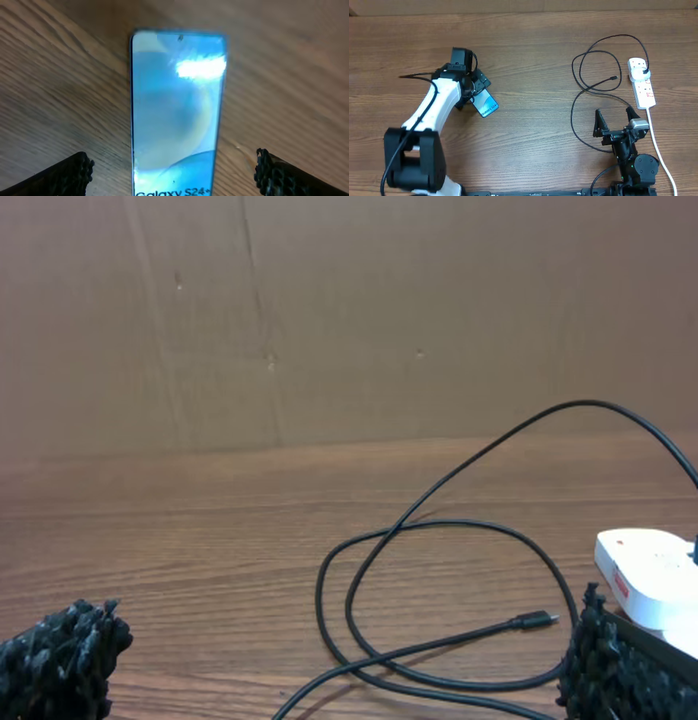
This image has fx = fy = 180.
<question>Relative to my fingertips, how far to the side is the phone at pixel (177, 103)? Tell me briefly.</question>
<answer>Roughly 0.3 cm to the right.</answer>
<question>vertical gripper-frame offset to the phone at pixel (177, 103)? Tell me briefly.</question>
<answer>Around 0.4 cm up, I think.</answer>
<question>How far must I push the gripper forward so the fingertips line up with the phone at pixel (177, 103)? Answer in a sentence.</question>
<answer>The phone at pixel (177, 103) is 5.8 cm ahead.</answer>
